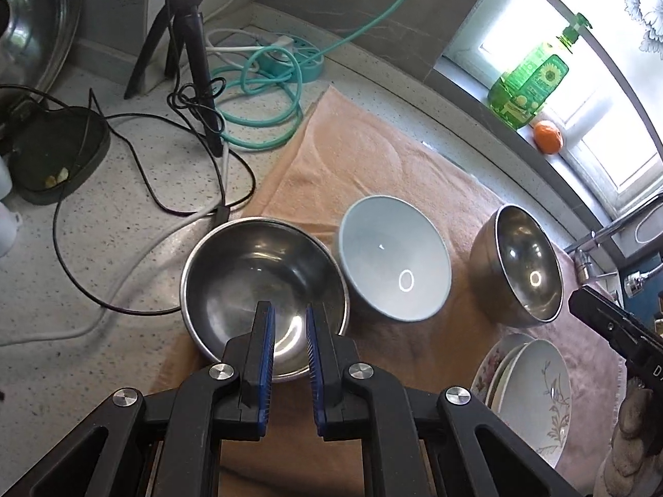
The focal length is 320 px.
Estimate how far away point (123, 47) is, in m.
0.320
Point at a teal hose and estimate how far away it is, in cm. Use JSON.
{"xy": [299, 87], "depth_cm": 39.3}
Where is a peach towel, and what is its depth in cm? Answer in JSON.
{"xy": [348, 155], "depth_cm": 35.2}
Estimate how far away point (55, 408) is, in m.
0.176
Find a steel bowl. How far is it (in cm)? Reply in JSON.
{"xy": [263, 288], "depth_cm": 22.0}
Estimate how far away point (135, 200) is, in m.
0.289
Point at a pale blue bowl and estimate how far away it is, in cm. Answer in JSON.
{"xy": [394, 260], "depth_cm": 27.3}
